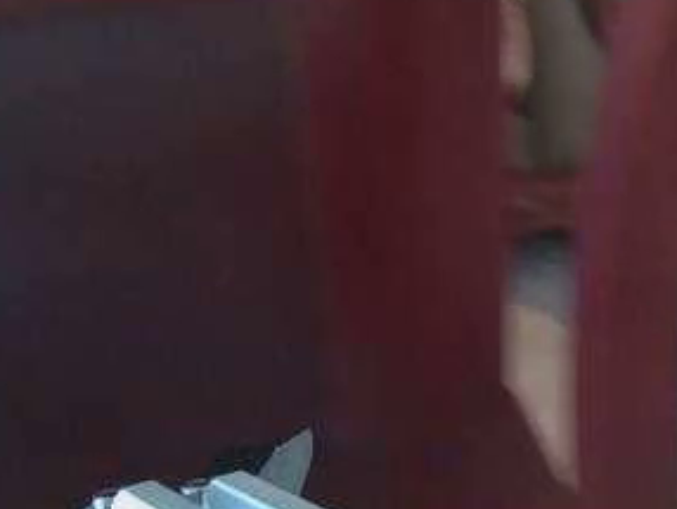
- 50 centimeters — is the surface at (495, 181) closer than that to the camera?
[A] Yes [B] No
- B
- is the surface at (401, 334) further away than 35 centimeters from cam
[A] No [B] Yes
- B
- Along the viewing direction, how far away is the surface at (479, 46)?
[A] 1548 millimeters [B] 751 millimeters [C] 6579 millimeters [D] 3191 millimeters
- B
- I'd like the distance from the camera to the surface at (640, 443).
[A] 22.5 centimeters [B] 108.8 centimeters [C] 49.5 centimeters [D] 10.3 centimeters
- C
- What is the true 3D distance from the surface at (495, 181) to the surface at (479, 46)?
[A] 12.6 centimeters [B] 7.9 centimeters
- A
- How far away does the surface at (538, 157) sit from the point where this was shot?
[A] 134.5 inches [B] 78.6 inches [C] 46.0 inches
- C
